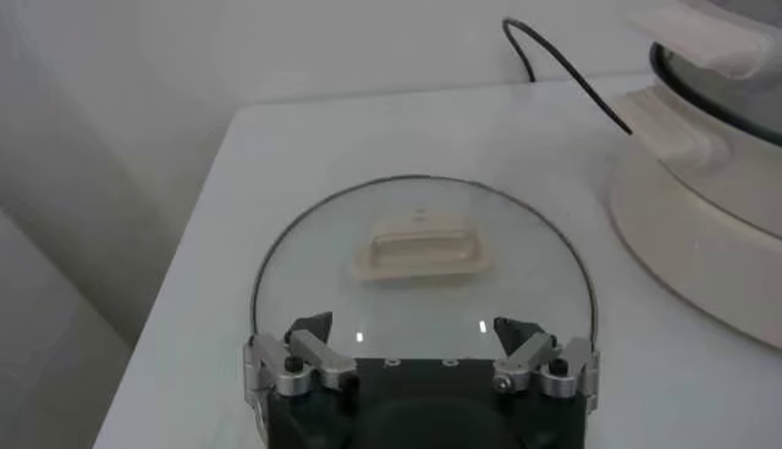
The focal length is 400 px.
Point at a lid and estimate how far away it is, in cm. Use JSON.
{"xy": [422, 254], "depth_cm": 31.7}
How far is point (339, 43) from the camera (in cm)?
53.8
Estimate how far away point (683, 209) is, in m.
0.295
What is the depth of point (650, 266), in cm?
33.5
